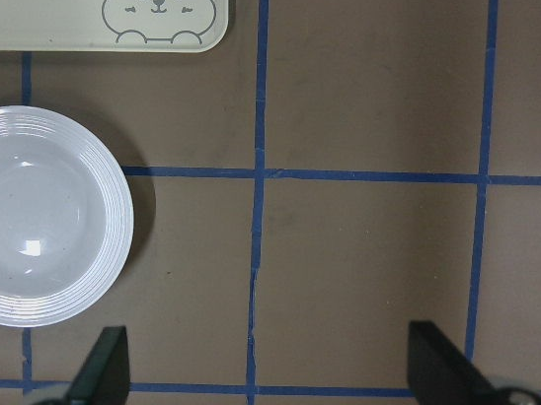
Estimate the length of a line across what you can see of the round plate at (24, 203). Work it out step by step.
Physical size ≈ 22.5 cm
Opposite edges: (23, 106), (23, 326)
Apparent size = 326 − 106 = 220 px
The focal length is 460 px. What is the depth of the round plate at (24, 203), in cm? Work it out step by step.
Distance = focal length × physical size / apparent size = 460 × 22.5 / 220 = 47.0 cm
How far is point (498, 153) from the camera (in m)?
0.491
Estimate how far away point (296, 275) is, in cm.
50.0
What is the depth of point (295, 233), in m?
0.496
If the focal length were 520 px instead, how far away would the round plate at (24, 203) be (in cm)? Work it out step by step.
Distance = focal length × physical size / apparent size = 520 × 22.5 / 220 = 53.2 cm
